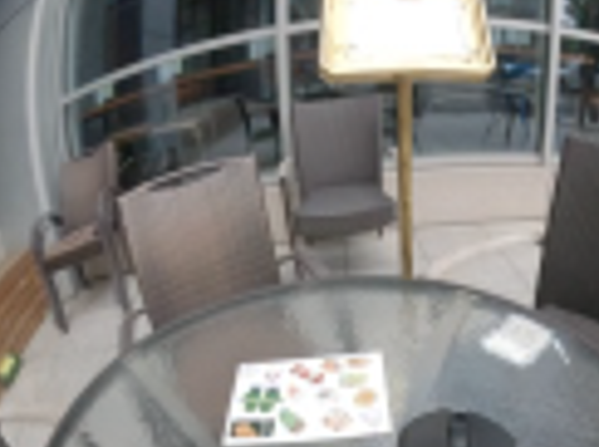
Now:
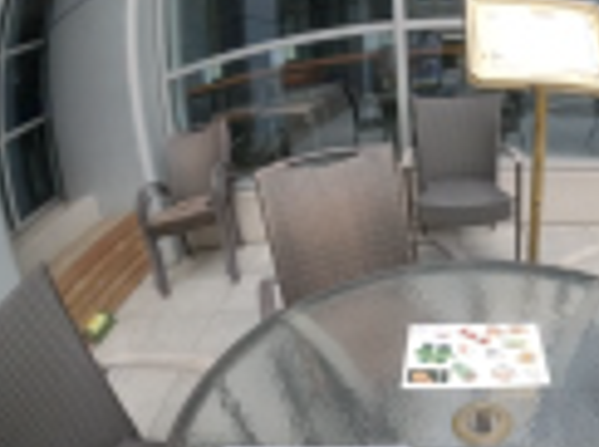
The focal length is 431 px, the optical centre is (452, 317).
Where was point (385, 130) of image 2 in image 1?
[274, 139]
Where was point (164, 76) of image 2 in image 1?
[59, 101]
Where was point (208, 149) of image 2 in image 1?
[96, 174]
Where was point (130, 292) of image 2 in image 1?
[33, 330]
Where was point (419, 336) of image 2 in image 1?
[248, 378]
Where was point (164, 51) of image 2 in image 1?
[61, 75]
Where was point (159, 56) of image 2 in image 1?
[56, 81]
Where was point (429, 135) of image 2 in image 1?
[309, 141]
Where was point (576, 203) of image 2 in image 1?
[468, 201]
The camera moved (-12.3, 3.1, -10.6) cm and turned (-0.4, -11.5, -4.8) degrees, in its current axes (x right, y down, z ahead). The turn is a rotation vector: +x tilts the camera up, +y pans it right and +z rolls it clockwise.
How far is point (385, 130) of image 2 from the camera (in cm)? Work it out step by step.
Same point in image 1: (274, 139)
Lens distortion: too large to triangulate
Depth ≈ 299.1 cm
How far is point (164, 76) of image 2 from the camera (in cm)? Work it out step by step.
Same point in image 1: (59, 101)
Lens distortion: too large to triangulate
Depth ≈ 222.1 cm
